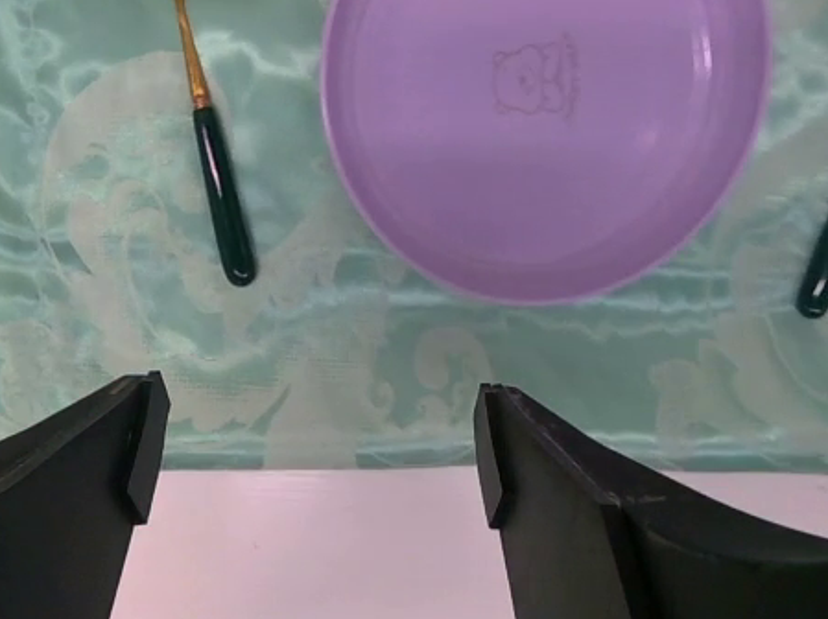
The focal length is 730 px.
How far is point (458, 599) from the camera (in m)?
0.408
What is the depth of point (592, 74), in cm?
32.9
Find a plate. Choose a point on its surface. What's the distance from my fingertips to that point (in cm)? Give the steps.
Where the fingertips would meet: pixel (315, 397), depth ≈ 14.9 cm
Plate: pixel (548, 65), depth ≈ 32.8 cm
Ahead = object depth - fingertip depth = 32.8 - 14.9 = 17.9 cm
Right of the fingertips ≈ 9.9 cm
Down from the fingertips ≈ -13.1 cm
Distance = sqrt(ahead^2 + right^2 + down^2) = sqrt(17.9^2 + 9.9^2 + (-13.1)^2) = 24.3 cm
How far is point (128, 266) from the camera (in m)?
0.342
